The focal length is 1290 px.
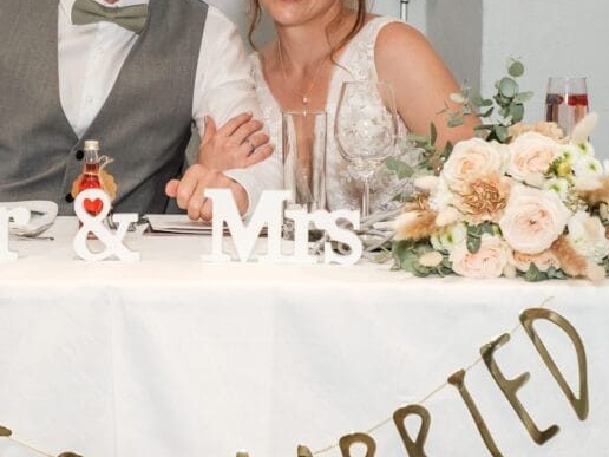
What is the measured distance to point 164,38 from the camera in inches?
101

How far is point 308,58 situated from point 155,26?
380 millimetres

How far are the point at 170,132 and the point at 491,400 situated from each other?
47.2 inches

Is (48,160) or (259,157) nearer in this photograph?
(259,157)

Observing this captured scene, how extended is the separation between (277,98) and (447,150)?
1.20 metres

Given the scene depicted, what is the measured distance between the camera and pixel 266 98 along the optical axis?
108 inches

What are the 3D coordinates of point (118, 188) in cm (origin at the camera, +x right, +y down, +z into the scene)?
(-37, -8, 251)

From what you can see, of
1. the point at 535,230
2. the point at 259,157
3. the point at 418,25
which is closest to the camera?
the point at 535,230

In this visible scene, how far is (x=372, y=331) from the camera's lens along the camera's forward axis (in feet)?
4.99

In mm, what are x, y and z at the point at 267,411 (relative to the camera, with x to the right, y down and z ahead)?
(-44, 215, 1526)

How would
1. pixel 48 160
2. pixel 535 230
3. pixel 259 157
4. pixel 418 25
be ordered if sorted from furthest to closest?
pixel 418 25
pixel 48 160
pixel 259 157
pixel 535 230

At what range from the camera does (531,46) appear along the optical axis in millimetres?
3329

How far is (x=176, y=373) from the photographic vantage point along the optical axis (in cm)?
152

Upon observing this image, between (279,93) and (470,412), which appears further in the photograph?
(279,93)

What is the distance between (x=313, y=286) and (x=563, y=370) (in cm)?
31

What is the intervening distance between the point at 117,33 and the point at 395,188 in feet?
2.12

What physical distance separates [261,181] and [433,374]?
71cm

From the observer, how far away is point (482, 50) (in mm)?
3305

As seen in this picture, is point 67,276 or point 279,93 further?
point 279,93

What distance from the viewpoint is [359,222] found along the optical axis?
67.4 inches

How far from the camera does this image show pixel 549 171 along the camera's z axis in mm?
1522

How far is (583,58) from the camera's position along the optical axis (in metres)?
3.34

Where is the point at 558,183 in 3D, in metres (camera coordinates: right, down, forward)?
(0.29, -0.05, 1.51)
